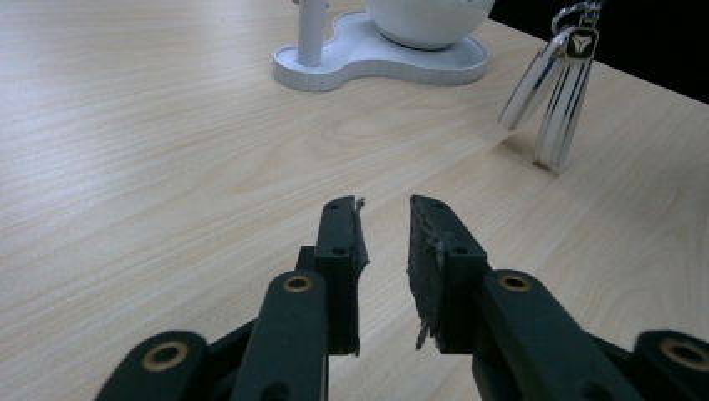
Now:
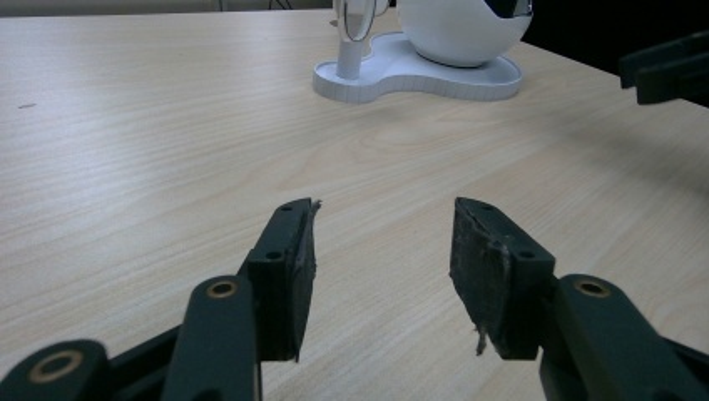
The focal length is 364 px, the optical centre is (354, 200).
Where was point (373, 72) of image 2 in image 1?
[336, 58]
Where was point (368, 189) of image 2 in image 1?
[330, 187]
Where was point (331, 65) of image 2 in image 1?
[292, 51]
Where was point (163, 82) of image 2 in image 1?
[110, 73]
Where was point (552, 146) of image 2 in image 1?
[514, 132]
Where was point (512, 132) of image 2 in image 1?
[476, 119]
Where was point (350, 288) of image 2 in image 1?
hidden
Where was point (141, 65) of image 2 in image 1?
[84, 54]
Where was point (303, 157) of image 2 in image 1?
[263, 155]
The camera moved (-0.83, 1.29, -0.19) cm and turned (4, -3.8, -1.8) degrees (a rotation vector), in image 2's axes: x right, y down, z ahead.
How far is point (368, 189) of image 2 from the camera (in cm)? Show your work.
Same point in image 1: (330, 187)
Lens distortion: small
Without the rotation = (330, 187) rotated by (-4, 3.8, 1.8) degrees = (354, 212)
Parallax in y = 212 - 189 = 23 px
Pixels from centre = 212 - 200 = 12 px
Depth = (focal length · move down - pixels from centre · move ahead) / parallax = (364 · 1.29 - 12 · (-0.19)) / 23 = (469.56 - (-2.28)) / 23 = 471.84 / 23 = 20.5 cm
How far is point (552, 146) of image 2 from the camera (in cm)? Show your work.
Same point in image 1: (514, 132)
Lens distortion: small
Without the rotation = (514, 132) rotated by (-4, 3.8, 1.8) degrees = (544, 162)
Parallax in y = 162 - 146 = 16 px
Pixels from centre = 162 - 200 = -38 px
Depth = (focal length · move down - pixels from centre · move ahead) / parallax = (364 · 1.29 - (-38) · (-0.19)) / 16 = (469.56 - 7.22) / 16 = 462.34 / 16 = 28.9 cm
